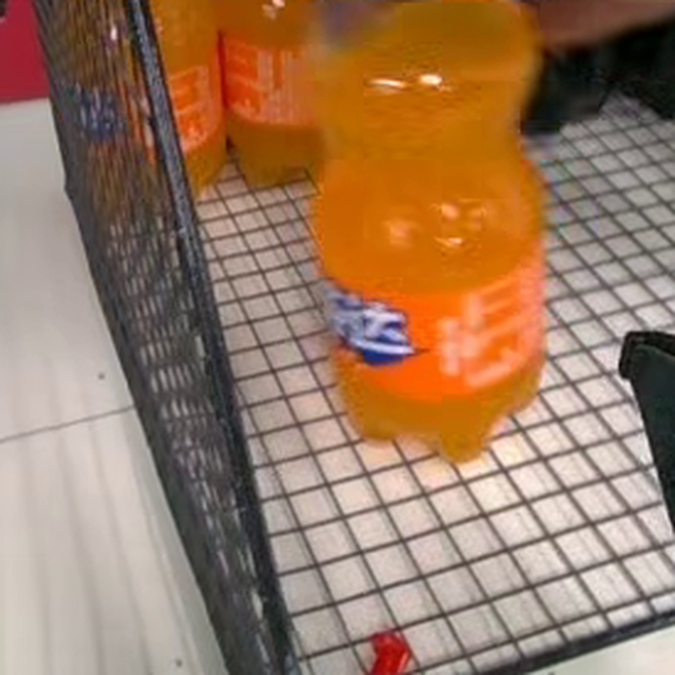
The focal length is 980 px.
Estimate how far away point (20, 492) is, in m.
0.29
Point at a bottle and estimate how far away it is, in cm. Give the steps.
Pixel: (428, 256)
Endpoints: (312, 211), (543, 211)
Apparent span = 543 - 312 = 231 px
Real span ~ 5.8 cm
Distance = focal length * real span / apparent span = 980 * 5.8 / 231 = 24.6 cm
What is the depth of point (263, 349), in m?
0.33
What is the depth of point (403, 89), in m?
0.22
